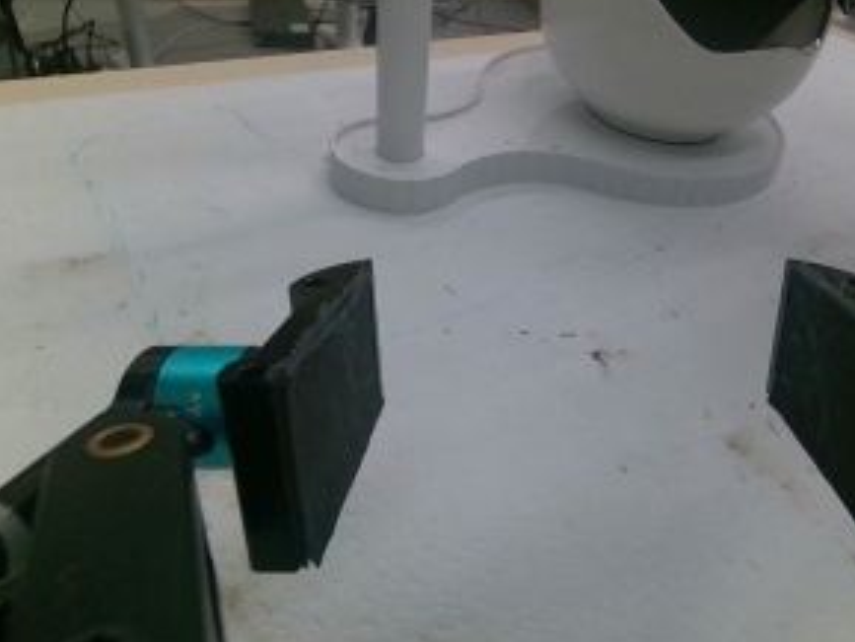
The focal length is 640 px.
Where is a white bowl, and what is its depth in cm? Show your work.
Pixel: (678, 93)
Edges: (542, 27), (804, 74)
Size in the image = √((804 - 542)² + (74 - 27)²) = 266 px
Real size ≈ 12.3 cm
Distance from the camera = focal length × real size / size in the image = 640 × 12.3 / 266 = 29.6 cm
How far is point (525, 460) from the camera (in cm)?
18.1
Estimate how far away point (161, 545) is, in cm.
5.4
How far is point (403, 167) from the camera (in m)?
0.267
